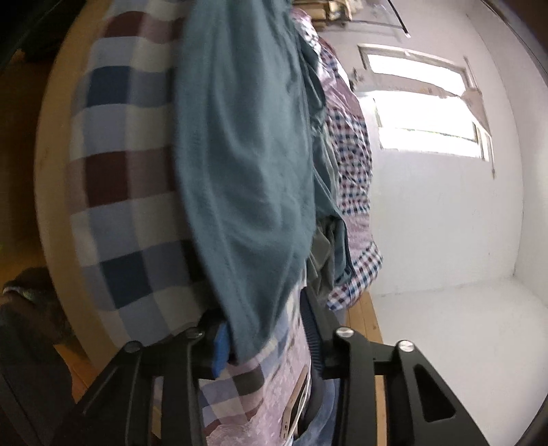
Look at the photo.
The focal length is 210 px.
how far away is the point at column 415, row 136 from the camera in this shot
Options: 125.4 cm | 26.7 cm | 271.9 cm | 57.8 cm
125.4 cm

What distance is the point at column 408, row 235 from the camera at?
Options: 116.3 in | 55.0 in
55.0 in

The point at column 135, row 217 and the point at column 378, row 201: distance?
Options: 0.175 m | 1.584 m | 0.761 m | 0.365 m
1.584 m

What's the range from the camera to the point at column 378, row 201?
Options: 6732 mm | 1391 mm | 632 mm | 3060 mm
1391 mm

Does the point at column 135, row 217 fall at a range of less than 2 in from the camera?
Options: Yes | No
No

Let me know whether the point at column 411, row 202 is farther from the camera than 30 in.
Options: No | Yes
Yes

